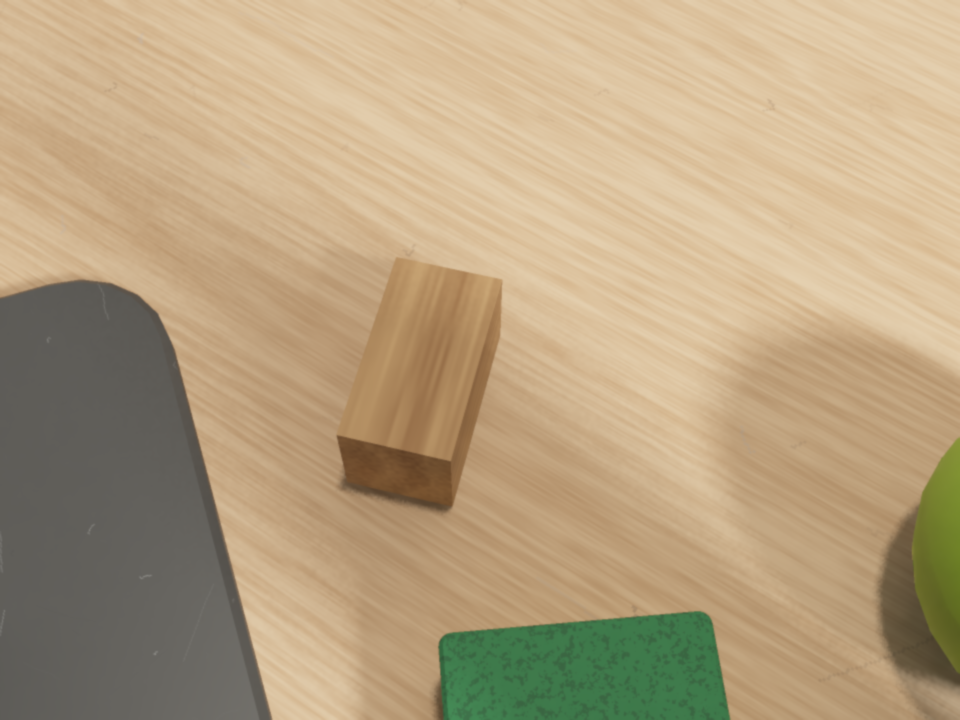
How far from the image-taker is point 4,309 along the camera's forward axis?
30.8cm

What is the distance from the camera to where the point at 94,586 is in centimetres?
27.4

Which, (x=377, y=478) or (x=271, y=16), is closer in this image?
(x=377, y=478)

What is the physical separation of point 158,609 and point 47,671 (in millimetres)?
26

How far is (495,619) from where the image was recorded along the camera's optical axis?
28.1 centimetres

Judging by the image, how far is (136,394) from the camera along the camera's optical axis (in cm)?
29.7

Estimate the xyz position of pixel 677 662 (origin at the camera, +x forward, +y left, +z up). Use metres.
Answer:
(0.248, -0.040, -0.061)

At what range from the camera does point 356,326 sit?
31.8 centimetres

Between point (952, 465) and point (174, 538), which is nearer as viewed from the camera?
point (952, 465)

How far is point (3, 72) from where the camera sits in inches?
14.10

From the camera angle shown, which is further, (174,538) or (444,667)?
(174,538)

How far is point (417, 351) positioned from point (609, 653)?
0.08 metres

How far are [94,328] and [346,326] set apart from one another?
6.2 cm

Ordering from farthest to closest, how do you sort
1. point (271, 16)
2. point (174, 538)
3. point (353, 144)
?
point (271, 16)
point (353, 144)
point (174, 538)

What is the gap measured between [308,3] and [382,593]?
18.5 centimetres

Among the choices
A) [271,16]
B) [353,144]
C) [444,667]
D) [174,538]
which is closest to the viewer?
[444,667]

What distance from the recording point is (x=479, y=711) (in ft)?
0.80

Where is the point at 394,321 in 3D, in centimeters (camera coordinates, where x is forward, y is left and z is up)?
(28.8, 2.0, 0.9)

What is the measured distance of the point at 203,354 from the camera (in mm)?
314

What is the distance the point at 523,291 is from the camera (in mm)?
323

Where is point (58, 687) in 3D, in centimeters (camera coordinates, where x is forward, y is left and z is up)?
(26.3, 9.0, -7.0)

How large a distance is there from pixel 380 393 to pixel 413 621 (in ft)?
0.17

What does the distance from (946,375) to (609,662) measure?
125 mm
